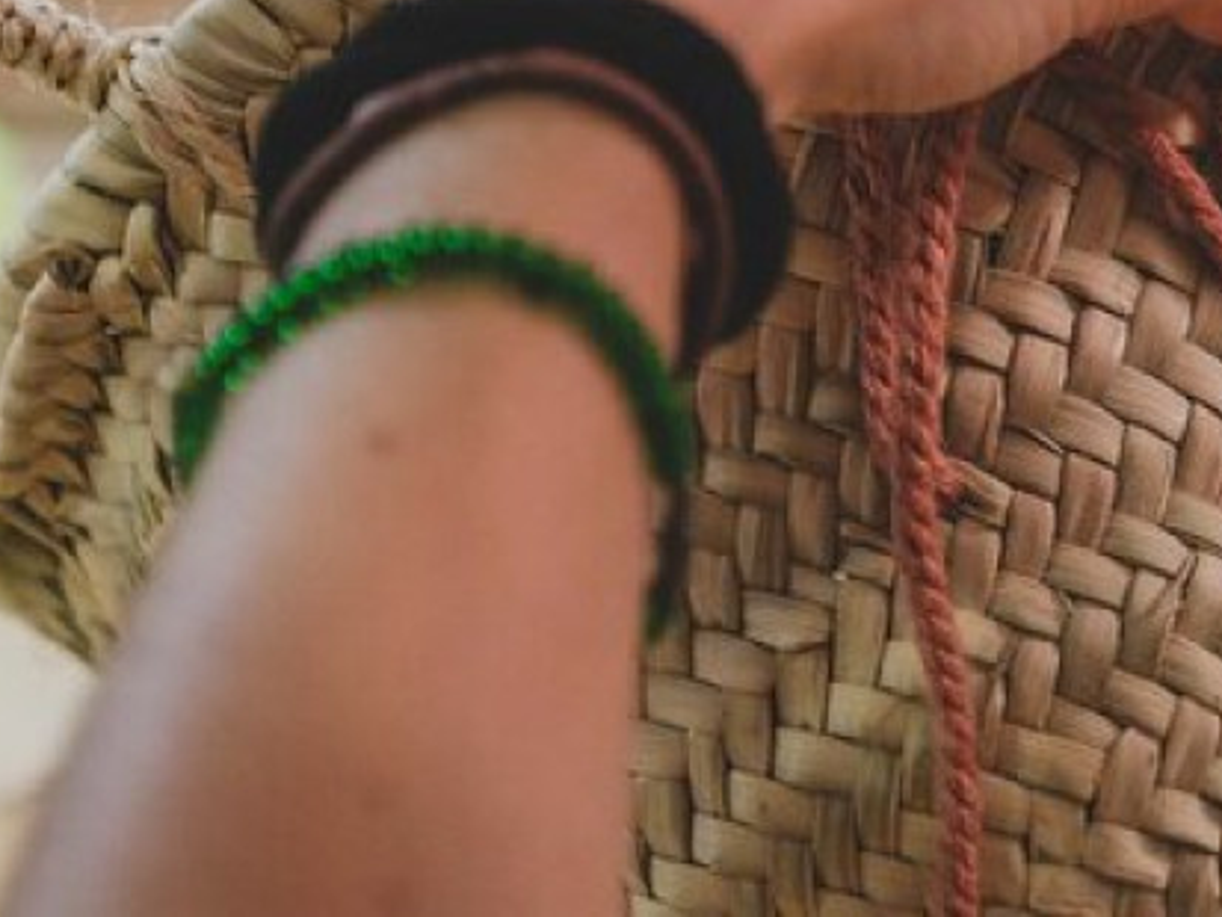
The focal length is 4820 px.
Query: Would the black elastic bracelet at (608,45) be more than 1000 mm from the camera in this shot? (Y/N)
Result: N
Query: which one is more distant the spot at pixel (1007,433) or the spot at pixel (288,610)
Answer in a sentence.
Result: Comparing how far the spot at pixel (1007,433) and the spot at pixel (288,610) are from the camera, the farther is the spot at pixel (1007,433).
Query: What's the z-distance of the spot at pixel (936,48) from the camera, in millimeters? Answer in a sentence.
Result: From the lens, the spot at pixel (936,48) is about 553 mm away.
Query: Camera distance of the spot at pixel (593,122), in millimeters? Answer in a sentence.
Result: The camera sees the spot at pixel (593,122) at a depth of 518 mm.
